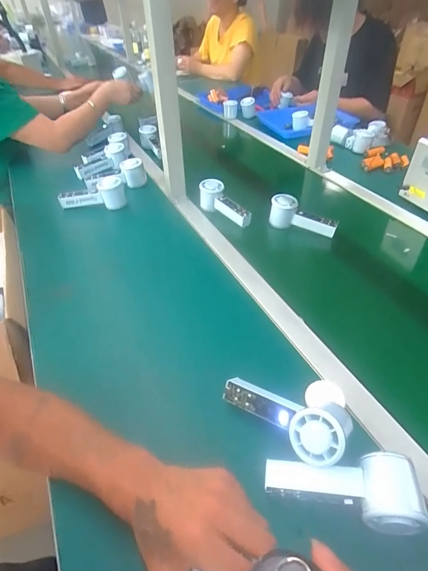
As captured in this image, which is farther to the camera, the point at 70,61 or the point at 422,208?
the point at 70,61

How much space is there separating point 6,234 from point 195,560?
0.729 metres

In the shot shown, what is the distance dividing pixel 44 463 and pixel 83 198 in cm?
61.3

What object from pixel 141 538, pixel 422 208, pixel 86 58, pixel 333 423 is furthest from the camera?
pixel 86 58

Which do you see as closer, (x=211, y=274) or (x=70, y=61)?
(x=211, y=274)

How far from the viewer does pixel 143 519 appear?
29.8 centimetres

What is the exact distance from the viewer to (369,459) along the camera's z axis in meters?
0.339

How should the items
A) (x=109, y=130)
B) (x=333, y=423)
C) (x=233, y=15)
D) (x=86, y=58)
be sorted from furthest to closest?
1. (x=86, y=58)
2. (x=233, y=15)
3. (x=109, y=130)
4. (x=333, y=423)

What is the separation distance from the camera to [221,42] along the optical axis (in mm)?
2052

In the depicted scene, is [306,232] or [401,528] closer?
[401,528]

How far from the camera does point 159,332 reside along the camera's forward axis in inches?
39.40

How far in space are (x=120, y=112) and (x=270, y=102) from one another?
2.171 feet

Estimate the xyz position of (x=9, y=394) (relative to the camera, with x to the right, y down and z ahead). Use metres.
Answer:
(-0.229, 0.123, 0.395)

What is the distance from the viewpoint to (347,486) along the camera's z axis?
0.329 metres

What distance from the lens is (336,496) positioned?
327mm

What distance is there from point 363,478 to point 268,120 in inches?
48.39

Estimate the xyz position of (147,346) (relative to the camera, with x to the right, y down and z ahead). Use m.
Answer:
(-0.193, 0.181, 1.012)

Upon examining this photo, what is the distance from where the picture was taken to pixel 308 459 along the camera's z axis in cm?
34.9

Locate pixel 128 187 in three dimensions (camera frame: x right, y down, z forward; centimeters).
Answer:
(-22.8, -26.3, 92.8)

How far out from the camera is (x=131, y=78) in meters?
1.208

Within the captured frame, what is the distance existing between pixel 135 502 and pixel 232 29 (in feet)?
6.794

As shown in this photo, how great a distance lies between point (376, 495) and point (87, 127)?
1088mm

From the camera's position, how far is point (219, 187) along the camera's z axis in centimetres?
78.5
